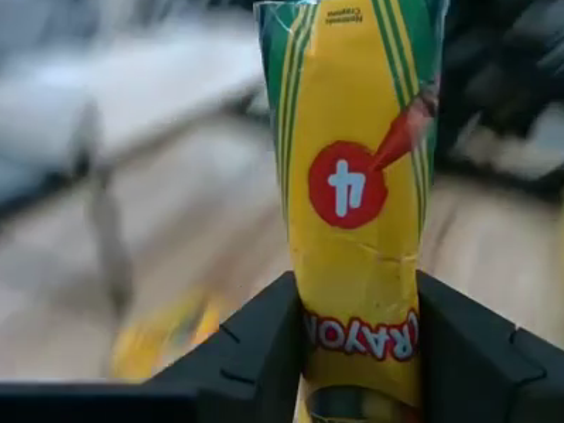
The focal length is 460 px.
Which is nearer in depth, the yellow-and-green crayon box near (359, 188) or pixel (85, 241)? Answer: the yellow-and-green crayon box near (359, 188)
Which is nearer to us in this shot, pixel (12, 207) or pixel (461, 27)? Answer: pixel (461, 27)
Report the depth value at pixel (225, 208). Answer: approximately 52.5 cm
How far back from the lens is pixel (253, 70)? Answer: approximately 49.3 cm
